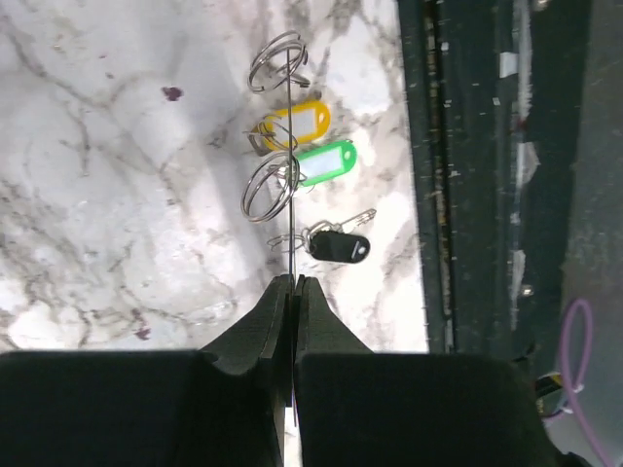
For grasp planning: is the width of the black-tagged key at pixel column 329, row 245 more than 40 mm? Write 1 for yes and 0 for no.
0
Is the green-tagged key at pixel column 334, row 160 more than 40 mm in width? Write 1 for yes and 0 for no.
0
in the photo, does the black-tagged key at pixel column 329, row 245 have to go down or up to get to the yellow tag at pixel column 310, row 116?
up
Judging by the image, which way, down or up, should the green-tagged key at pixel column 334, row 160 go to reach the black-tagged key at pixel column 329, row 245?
down
